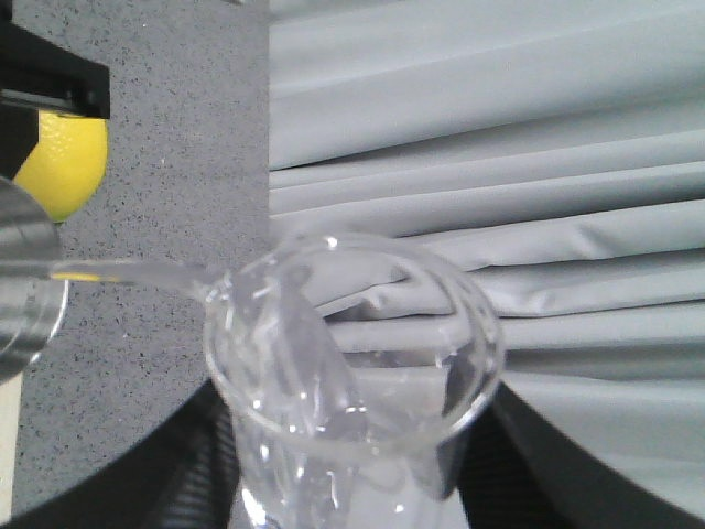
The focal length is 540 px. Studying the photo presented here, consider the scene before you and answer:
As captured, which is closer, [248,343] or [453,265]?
[248,343]

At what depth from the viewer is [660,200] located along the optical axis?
0.512 meters

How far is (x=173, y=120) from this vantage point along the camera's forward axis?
18.63 inches

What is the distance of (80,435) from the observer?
35.7 cm

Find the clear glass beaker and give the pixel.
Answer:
(353, 365)

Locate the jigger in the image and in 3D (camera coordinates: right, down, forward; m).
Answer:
(22,287), at (-0.073, 0.008, 0.120)

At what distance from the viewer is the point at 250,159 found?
60.5 cm

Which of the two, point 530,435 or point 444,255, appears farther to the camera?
point 444,255

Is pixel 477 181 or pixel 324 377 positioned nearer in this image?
pixel 324 377

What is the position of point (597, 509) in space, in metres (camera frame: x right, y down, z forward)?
(0.028, 0.030, 0.064)

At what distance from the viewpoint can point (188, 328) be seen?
0.477m

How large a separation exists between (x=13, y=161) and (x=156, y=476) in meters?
0.108

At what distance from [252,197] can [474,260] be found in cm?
25.2

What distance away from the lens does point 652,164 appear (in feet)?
1.691

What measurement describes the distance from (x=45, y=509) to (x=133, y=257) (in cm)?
37.7

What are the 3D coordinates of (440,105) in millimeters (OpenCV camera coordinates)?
(91, -161, 591)

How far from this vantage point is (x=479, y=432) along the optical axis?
0.095 m

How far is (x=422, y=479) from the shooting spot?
0.402 ft
